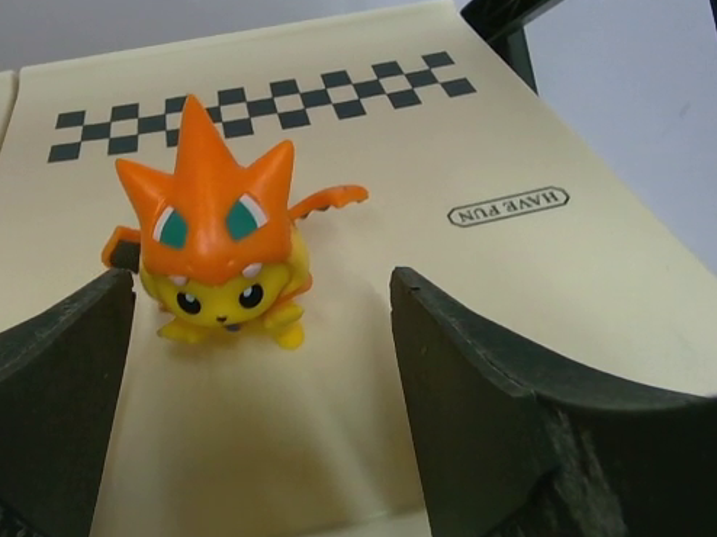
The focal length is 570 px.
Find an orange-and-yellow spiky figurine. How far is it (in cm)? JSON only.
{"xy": [225, 263], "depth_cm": 12.0}
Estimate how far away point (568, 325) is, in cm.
15.4
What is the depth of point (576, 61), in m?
0.464
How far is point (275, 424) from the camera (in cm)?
14.1
